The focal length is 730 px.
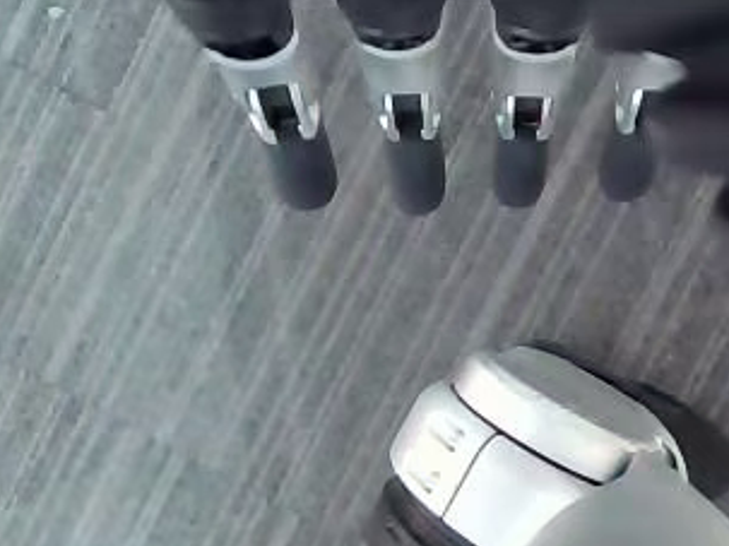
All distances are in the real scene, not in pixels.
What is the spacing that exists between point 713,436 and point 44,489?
1.788 feet

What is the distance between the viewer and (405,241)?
577 millimetres

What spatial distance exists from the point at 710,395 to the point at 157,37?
51.4 centimetres

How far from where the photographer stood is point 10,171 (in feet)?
2.128

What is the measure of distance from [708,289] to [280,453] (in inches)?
14.43

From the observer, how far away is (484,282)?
0.564 metres

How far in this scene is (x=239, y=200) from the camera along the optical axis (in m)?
0.606

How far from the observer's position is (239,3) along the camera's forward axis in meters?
0.098

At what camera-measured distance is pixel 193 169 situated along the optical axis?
61.2cm

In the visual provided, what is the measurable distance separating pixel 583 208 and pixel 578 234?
21mm

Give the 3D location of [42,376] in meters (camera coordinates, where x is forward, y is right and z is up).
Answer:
(0.659, -0.251, -0.083)

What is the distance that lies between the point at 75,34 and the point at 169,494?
372 millimetres

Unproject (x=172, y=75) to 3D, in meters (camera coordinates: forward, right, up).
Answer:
(0.609, -0.144, 0.154)

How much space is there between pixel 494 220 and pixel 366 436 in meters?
0.204

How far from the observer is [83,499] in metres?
0.662

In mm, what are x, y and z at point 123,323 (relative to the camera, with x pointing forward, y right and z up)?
(638, -185, -40)

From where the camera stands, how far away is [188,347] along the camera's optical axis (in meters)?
0.627

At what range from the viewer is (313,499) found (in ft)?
2.025
